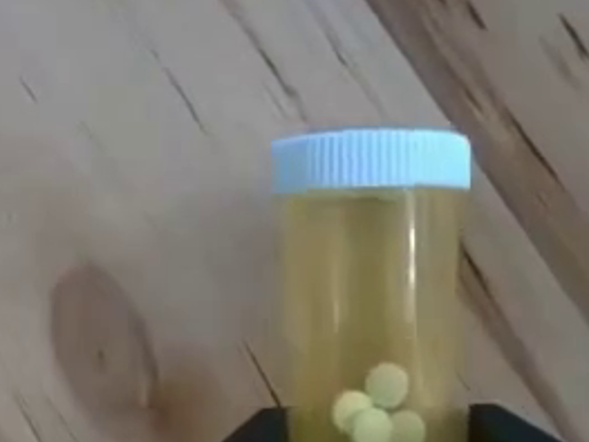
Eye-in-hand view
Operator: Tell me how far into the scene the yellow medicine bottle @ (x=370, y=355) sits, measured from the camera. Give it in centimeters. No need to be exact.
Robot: Approximately 9 centimeters
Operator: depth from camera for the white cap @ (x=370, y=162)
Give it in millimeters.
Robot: Approximately 86 millimeters
